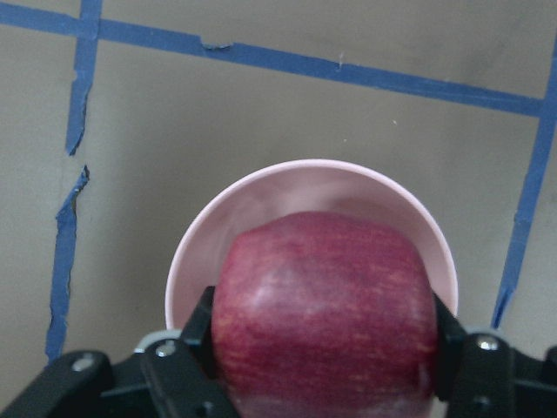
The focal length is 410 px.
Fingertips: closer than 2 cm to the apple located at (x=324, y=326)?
no
